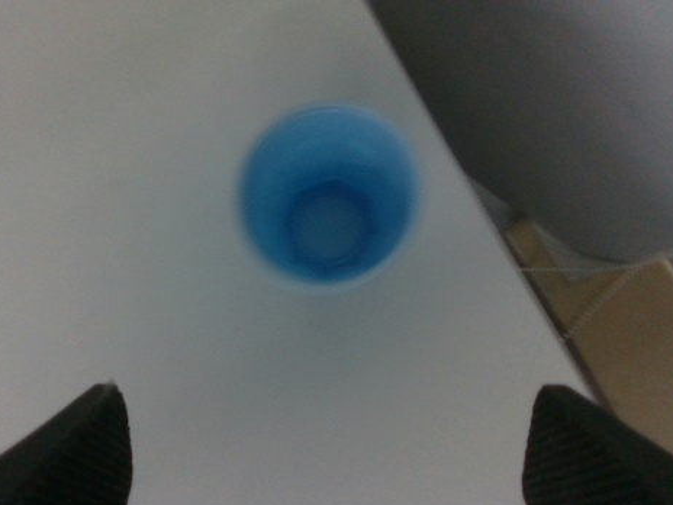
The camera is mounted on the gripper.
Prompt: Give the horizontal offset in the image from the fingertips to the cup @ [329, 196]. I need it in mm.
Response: 12 mm to the right, more or less.

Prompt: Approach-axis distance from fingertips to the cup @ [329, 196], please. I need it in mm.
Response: 208 mm more.

